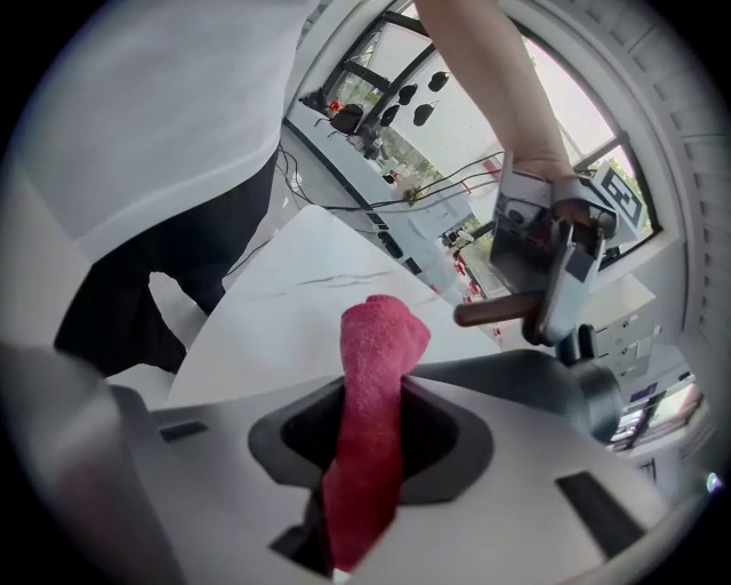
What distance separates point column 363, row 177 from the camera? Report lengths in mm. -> Approx. 1590 millimeters.
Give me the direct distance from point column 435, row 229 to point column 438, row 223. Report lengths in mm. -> Approx. 46 millimeters.
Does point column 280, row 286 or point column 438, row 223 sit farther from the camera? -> Point column 438, row 223.
